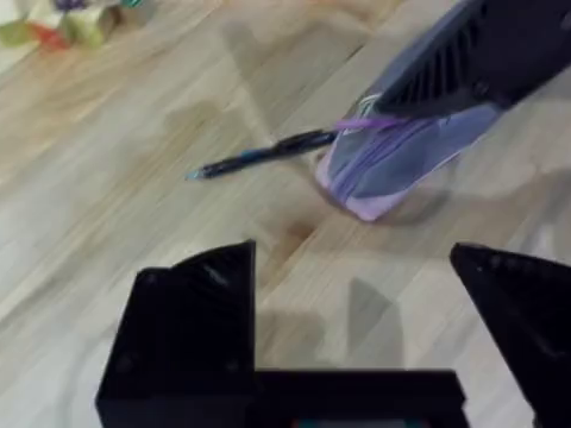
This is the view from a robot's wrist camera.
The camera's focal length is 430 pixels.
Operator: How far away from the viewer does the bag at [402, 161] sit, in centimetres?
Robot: 34.1 cm
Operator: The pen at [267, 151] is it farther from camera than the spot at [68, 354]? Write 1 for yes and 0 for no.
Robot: 1
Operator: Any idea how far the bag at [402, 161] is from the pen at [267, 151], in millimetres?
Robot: 124 mm
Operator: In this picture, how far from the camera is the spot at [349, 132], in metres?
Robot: 0.349 m
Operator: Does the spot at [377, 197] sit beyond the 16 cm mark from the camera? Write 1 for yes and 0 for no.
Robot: 1
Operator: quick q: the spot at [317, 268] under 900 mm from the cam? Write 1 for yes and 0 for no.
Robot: 1
